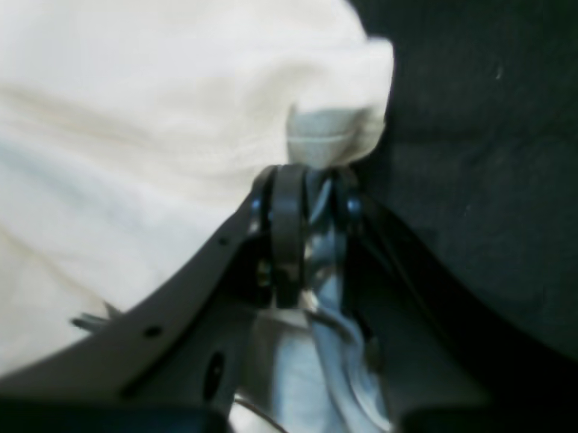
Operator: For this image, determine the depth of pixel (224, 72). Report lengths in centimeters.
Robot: Its depth is about 10.3 centimeters.
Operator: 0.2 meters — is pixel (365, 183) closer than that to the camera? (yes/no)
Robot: yes
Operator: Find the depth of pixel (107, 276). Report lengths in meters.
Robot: It's 0.126 meters away.
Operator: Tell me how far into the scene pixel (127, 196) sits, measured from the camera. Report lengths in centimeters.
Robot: 11.6 centimeters from the camera.
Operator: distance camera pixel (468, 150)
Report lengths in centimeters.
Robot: Pixel (468, 150) sits about 11.3 centimeters away.
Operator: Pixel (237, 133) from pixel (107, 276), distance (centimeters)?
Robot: Around 7.2 centimeters.
